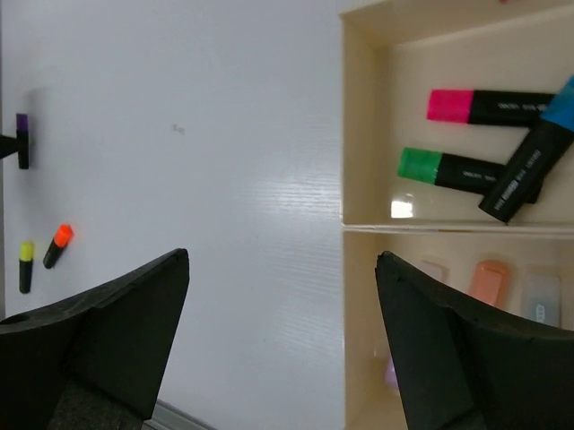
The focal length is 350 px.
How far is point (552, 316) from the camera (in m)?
0.256
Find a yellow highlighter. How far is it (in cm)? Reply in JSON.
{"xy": [27, 248], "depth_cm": 67.7}
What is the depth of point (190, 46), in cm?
44.7
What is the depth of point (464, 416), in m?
0.074
